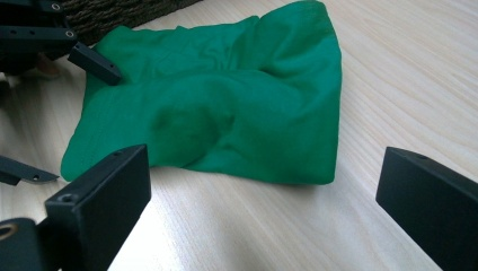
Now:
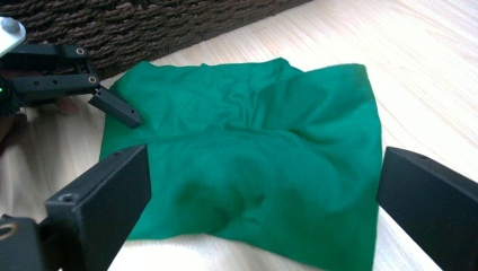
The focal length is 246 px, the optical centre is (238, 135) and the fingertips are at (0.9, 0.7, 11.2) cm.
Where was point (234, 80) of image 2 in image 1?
[209, 39]
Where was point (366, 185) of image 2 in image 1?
[326, 95]
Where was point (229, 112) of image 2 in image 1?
[204, 64]
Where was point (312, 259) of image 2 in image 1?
[282, 173]
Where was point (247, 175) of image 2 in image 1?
[217, 100]
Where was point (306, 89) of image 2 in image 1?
[271, 28]
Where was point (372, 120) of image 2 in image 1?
[333, 49]
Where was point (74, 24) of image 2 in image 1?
out of view
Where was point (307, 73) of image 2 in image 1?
[270, 13]
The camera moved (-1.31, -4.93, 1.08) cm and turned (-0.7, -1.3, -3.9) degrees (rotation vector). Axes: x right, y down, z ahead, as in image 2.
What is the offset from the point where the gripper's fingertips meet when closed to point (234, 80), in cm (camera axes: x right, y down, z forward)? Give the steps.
Match in image 1: (209, 39)
Lens distortion: small
Corrected for the turn = (209, 39) rotated by (0.7, 1.3, 3.9) degrees = (221, 34)
Disparity in y = 34 − 80 = -46 px
Pixels from centre = 34 − 135 = -101 px
Depth = (focal length × move down − pixels from centre × move ahead) ÷ disparity = (246 × (-4.93) − (-101) × 1.08) ÷ (-46) = (-1212.78 − (-109.08)) ÷ (-46) = -1103.7 ÷ (-46) = 24.0 cm
Right of the camera = (x − centre x) × depth ÷ focal length = (234 − 238) × 24.0 ÷ 246 = -0.4 cm
Down from the camera = (y − centre y) × depth ÷ focal length = (80 − 135) × 24.0 ÷ 246 = -5.4 cm
Offset = (right, down, depth) − fingertips = (-0.4, -5.4, 24.0) − (0.9, 0.7, 11.2) = (-1.3, -6.1, 12.8) cm
Between the fingers? no
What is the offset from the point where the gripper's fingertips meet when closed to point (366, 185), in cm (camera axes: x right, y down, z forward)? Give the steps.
Match in image 1: (326, 95)
Lens distortion: small
Corrected for the turn = (326, 95) rotated by (0.7, 1.3, 3.9) degrees = (335, 98)
Disparity in y = 98 − 185 = -87 px
Pixels from centre = 98 − 135 = -37 px
Depth = (focal length × move down − pixels from centre × move ahead) ÷ disparity = (246 × (-4.93) − (-37) × 1.08) ÷ (-87) = (-1212.78 − (-39.96)) ÷ (-87) = -1172.82 ÷ (-87) = 13.5 cm
Right of the camera = (x − centre x) × depth ÷ focal length = (366 − 238) × 13.5 ÷ 246 = 7.0 cm
Down from the camera = (y − centre y) × depth ÷ focal length = (185 − 135) × 13.5 ÷ 246 = 2.7 cm
Offset = (right, down, depth) − fingertips = (7.0, 2.7, 13.5) − (0.9, 0.7, 11.2) = (6.1, 2.0, 2.3) cm
Between the fingers? no
